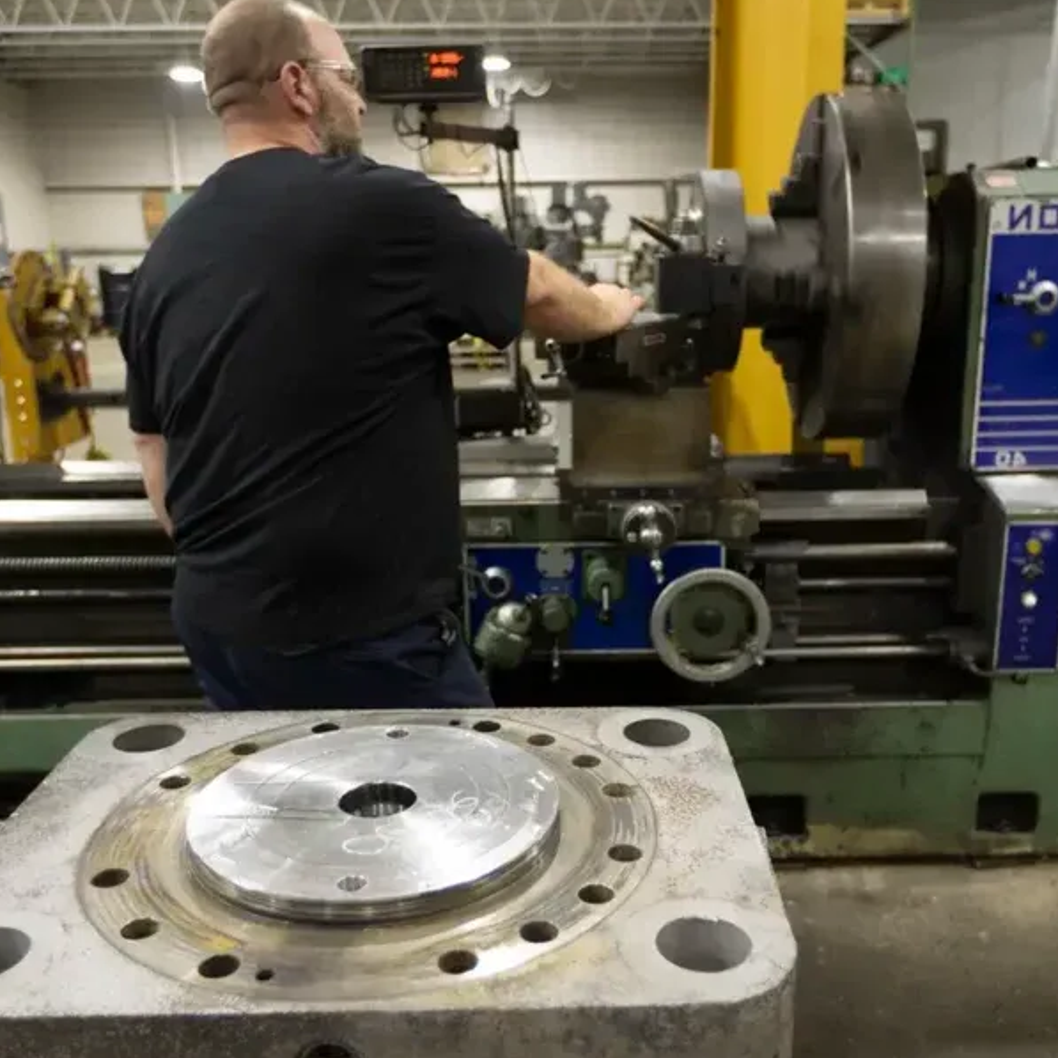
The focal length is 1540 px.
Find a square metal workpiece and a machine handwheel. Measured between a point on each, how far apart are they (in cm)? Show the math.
Square metal workpiece: pixel (350, 934), depth ≈ 101.7 cm
Machine handwheel: pixel (709, 624), depth ≈ 247.0 cm
Offset in the image plane ≈ 39.6 cm
Depth offset = 247.0 - 101.7 = 145.3 cm
Total distance = √(offset in the image plane² + depth offset²) = √(39.6² + 145.3²) = 150.6 cm
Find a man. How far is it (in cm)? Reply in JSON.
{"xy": [318, 387], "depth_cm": 184.5}
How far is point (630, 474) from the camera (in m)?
2.440
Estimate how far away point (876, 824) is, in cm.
269.2
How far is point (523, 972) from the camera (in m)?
0.985
